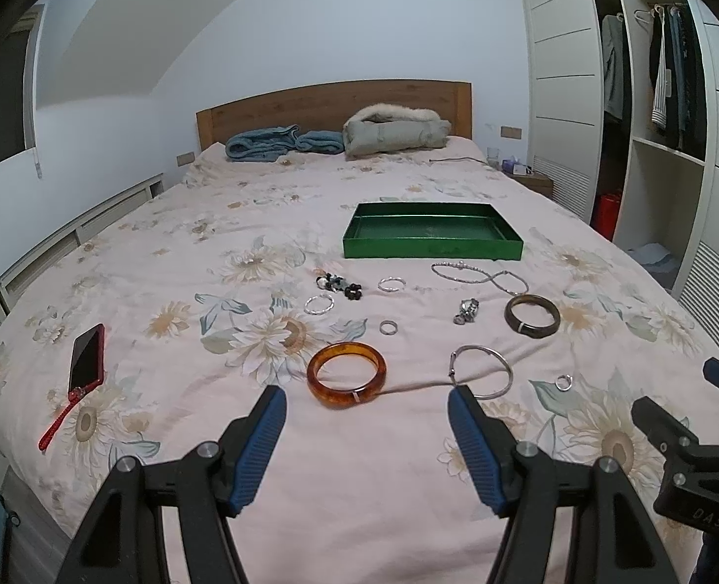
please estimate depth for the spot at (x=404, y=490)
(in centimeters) around 18.6 cm
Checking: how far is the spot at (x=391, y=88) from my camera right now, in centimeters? around 160.6 cm
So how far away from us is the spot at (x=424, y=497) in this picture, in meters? around 0.180 m
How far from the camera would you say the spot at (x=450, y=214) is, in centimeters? around 64.7 cm
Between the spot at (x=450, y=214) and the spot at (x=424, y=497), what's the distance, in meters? around 0.591 m
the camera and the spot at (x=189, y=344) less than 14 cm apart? nope
